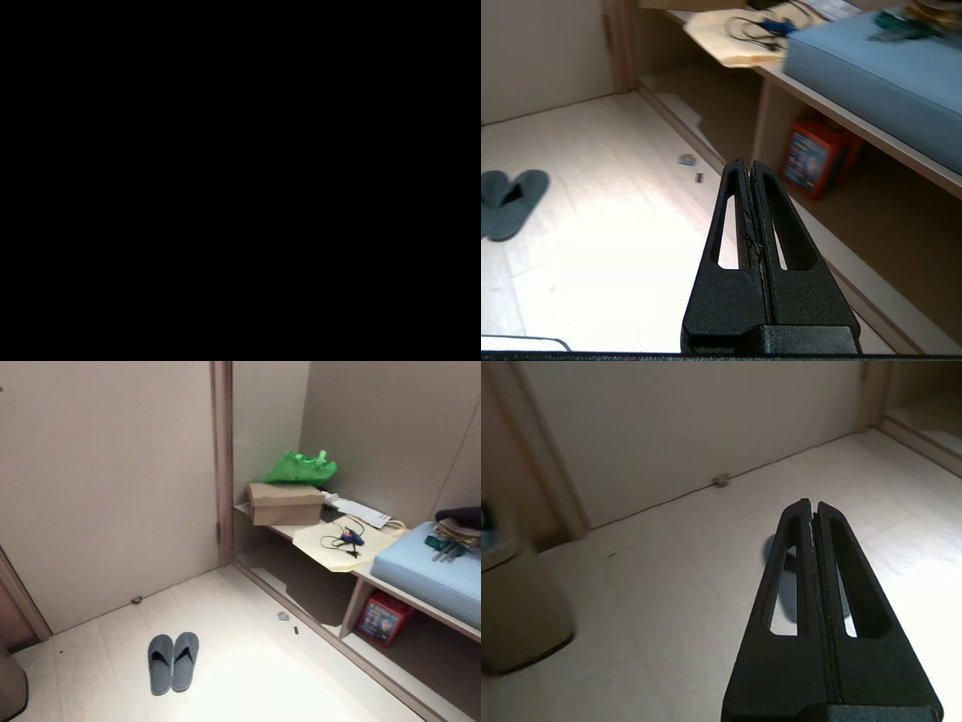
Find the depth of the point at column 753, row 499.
1.175 meters
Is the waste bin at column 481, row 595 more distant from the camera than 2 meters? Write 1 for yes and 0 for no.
0
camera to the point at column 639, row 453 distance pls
1.076 meters
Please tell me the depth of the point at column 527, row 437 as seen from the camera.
0.922 meters
